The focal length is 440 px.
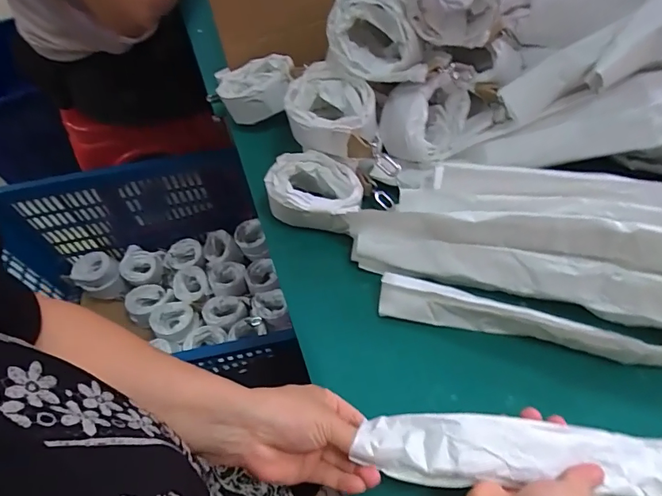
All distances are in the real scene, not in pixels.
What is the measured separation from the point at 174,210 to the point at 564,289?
1.000 m

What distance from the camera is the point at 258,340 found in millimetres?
778

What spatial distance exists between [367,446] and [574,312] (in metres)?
0.254

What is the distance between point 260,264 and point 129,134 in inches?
18.12

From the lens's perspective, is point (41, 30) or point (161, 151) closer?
point (41, 30)

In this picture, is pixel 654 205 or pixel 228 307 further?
pixel 228 307

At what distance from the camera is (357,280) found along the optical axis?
0.482 metres

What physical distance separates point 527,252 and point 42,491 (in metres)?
0.396

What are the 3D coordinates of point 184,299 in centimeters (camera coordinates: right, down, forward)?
(-39.0, 13.8, 117.6)

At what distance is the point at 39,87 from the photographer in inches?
43.54

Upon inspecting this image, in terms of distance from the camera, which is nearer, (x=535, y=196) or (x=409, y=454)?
(x=409, y=454)

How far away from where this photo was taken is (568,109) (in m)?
0.461

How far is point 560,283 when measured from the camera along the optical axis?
41.5 centimetres

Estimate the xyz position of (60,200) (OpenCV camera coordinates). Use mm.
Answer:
(-669, -118, 1082)

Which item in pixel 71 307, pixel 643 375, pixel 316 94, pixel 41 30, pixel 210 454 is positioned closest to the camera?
pixel 210 454

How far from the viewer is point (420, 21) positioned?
0.454m

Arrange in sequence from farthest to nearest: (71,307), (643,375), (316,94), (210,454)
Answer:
(316,94) > (643,375) > (71,307) > (210,454)

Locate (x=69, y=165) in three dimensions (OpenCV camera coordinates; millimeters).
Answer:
(-760, -241, 1268)

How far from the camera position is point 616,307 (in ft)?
1.351

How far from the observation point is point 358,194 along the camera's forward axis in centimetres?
46.7

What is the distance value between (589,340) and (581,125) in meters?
0.215

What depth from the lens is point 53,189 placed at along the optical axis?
1049 millimetres

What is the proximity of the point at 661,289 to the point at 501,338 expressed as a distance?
0.457ft
